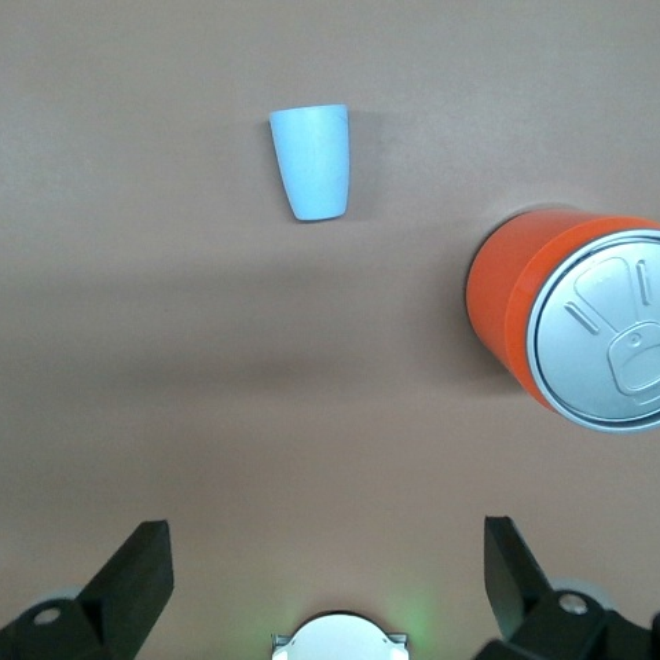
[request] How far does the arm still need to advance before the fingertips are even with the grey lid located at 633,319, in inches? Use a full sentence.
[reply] The axial distance from the jaws to the grey lid located at 633,319 is 9.8 in.
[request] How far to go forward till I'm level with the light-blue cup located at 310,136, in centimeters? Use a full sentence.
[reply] The forward distance from the fingertips along the gripper's pointing direction to the light-blue cup located at 310,136 is 37.0 cm.
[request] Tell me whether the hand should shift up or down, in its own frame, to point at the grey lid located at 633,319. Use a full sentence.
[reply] For pointing at the grey lid located at 633,319, the required vertical shift in the gripper's frame is up.
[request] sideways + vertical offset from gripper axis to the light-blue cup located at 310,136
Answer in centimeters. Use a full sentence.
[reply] The in-plane displacement from the gripper axis to the light-blue cup located at 310,136 amounts to 3.7 cm left and 20.5 cm up.
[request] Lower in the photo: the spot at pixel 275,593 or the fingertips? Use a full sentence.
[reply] In the photo, the spot at pixel 275,593 appears lower than the fingertips.
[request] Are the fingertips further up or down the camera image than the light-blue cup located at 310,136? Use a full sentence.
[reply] The fingertips are further down in the camera image.
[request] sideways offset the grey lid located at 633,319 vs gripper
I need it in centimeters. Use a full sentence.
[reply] Taken left-right from the claw, the grey lid located at 633,319 is located 22.1 cm right.
